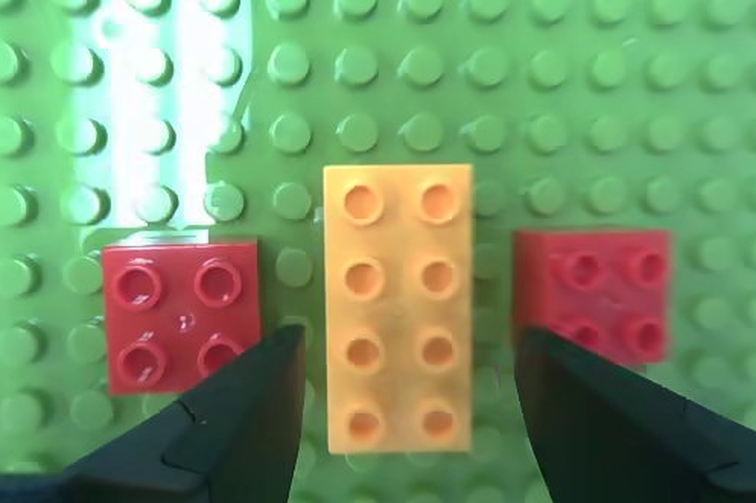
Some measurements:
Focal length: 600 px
1. Which sits closer to the camera, the yellow brick at [399, 307] or the green baseplate at [630, 31], in this frame?
The yellow brick.
2. Before the grasp: does the yellow brick at [399, 307] fit within a 2 cm grip aperture? Yes or no?
No.
3. What is the longest dimension of the yellow brick at [399, 307]?
6.2 cm.
